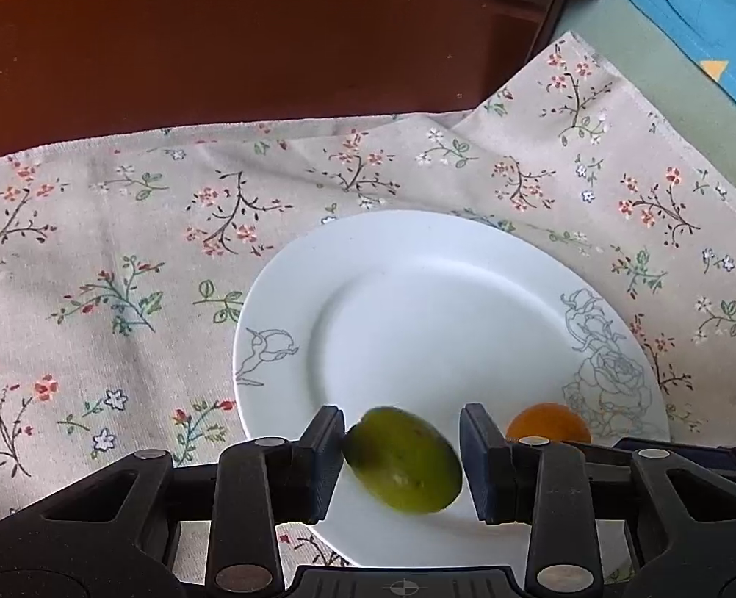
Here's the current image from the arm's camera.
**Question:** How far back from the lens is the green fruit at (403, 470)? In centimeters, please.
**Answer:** 13.7 cm

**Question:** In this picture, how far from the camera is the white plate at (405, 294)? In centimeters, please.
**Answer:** 26.5 cm

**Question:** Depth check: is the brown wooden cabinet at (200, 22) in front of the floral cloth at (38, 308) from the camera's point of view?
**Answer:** nope

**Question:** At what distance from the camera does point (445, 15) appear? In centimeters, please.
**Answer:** 31.4 cm

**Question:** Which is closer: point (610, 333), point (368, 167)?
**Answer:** point (610, 333)

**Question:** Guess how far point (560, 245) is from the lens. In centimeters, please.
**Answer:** 32.1 cm

